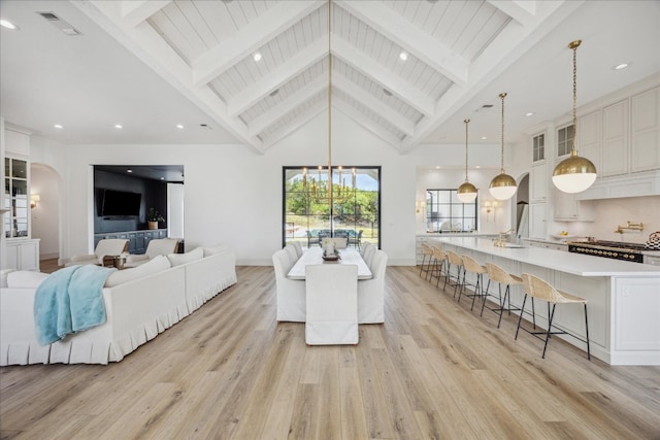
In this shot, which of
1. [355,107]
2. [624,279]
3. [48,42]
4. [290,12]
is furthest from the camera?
[355,107]

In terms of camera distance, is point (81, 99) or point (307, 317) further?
point (81, 99)

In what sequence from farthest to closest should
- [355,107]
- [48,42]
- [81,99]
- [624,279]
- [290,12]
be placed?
[355,107]
[81,99]
[290,12]
[48,42]
[624,279]

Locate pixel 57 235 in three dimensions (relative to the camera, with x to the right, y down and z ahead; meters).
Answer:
(-7.65, 0.43, 8.09)

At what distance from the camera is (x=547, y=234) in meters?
5.62

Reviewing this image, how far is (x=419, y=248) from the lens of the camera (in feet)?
24.3

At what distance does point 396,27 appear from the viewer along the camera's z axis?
141 inches

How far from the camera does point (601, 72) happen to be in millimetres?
3494

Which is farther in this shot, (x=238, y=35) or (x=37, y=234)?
(x=37, y=234)

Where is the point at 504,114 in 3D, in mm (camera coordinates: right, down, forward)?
(3002, -1807, 4953)

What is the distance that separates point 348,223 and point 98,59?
582 cm

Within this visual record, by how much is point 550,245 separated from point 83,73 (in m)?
7.64

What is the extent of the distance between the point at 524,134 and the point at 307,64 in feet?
16.3

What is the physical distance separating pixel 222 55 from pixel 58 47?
5.47ft

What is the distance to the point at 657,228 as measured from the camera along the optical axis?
13.4 ft

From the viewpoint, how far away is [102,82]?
3.79 meters

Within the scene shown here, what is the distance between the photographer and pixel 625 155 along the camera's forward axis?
414cm

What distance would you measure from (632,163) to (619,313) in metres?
2.89

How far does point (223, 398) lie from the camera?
2.04 meters

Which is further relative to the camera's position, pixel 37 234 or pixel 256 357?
pixel 37 234

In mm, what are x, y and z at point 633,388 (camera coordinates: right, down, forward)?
(2236, 1245, 2123)

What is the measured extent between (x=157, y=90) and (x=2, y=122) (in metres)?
3.19

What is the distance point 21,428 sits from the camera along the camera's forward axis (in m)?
1.76
